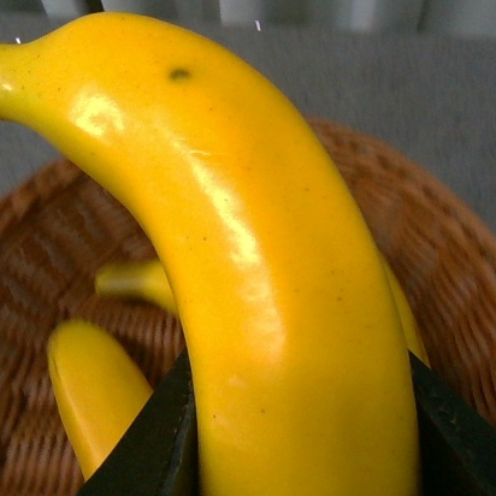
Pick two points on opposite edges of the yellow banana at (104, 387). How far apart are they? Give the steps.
Physical span ≈ 3.2 cm
Edges: (58, 407), (141, 373)
Span in pixels = √((141 - 58)² + (407 - 373)²) = 90 px
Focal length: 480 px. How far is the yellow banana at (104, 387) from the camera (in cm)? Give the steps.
Distance from the camera = focal length × physical span / span in pixels = 480 × 3.2 / 90 = 17.1 cm
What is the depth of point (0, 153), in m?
0.34
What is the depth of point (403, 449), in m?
0.07
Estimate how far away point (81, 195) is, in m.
0.24
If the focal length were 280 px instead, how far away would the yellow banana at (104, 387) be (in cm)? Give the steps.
Distance from the camera = focal length × physical span / span in pixels = 280 × 3.2 / 90 = 10.0 cm
